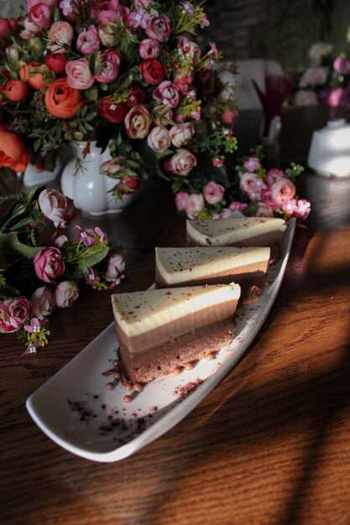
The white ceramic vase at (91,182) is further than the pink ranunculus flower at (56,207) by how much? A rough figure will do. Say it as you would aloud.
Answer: Twenty-three centimetres
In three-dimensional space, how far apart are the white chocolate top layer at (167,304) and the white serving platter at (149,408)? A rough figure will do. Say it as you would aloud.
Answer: Nine centimetres
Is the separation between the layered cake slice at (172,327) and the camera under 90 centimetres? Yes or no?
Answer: Yes
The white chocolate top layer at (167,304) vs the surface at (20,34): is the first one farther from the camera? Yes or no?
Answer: No
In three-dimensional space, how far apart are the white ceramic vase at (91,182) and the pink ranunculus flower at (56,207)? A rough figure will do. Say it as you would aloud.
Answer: Twenty-three centimetres
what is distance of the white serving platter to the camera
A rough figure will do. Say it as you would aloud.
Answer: Sixty-three centimetres
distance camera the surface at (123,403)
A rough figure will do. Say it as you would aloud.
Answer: Sixty-three centimetres
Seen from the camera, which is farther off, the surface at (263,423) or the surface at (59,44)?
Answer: The surface at (59,44)
